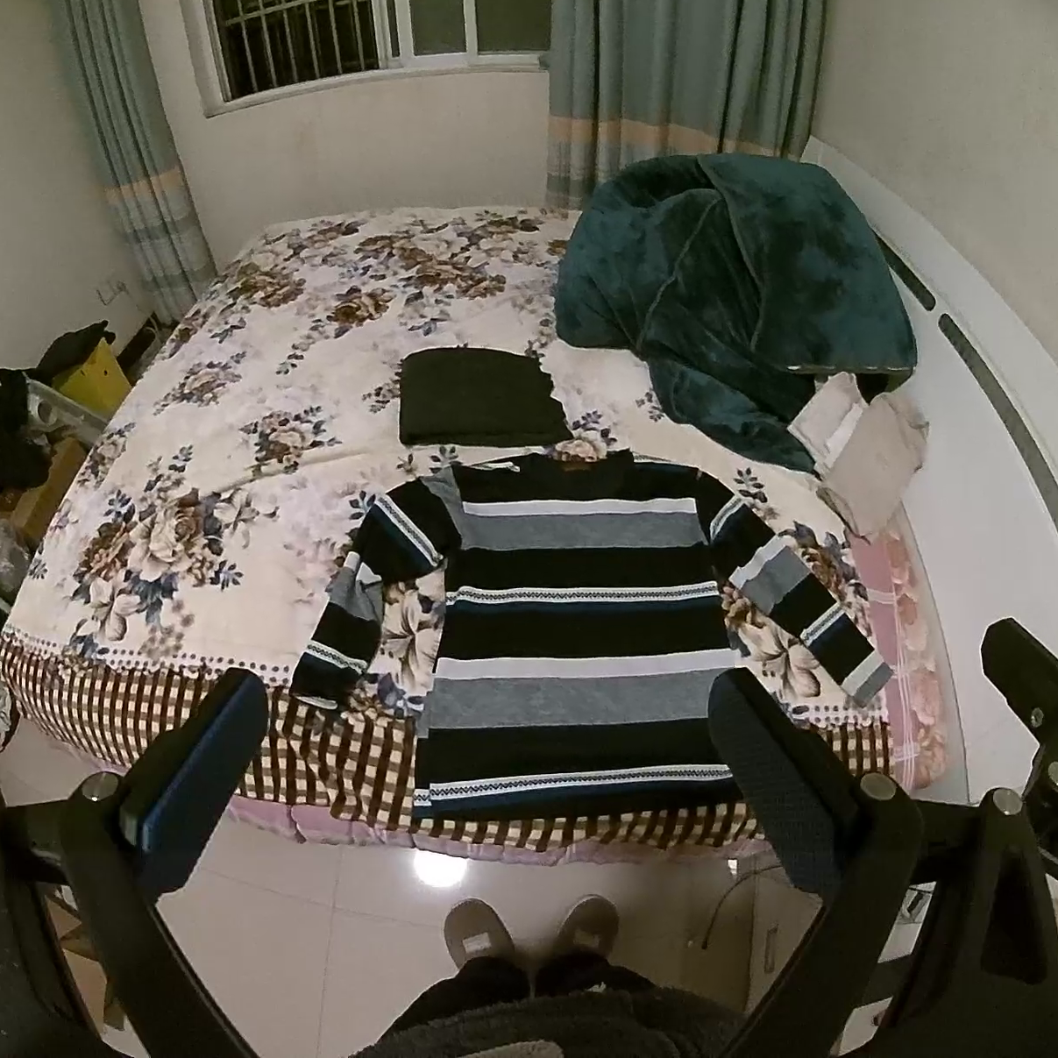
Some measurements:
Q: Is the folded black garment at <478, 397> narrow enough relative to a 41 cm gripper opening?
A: yes
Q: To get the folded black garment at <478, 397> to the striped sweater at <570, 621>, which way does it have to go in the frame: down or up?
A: down
